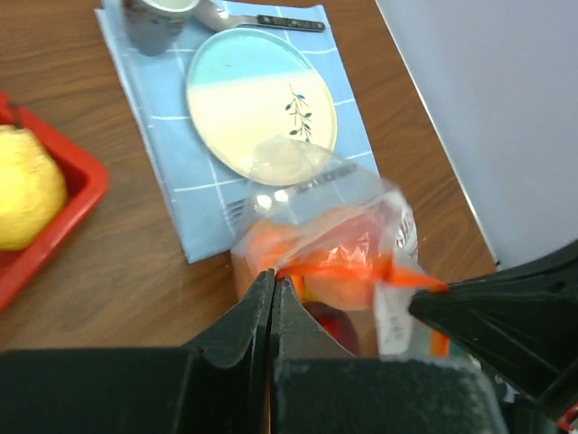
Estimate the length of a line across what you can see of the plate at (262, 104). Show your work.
Actual size ~ 14.7 cm
Opposite edges: (235, 28), (271, 139)
Apparent size = sqrt((271 - 235)**2 + (139 - 28)**2) = 117 px
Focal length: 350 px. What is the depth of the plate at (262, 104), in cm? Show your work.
Distance from the camera = focal length * actual size / apparent size = 350 * 14.7 / 117 = 44.0 cm
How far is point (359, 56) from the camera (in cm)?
56.9
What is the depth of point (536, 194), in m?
0.620
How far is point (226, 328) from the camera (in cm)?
8.5
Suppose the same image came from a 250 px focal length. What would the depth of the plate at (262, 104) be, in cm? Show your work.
Distance from the camera = focal length * actual size / apparent size = 250 * 14.7 / 117 = 31.4 cm
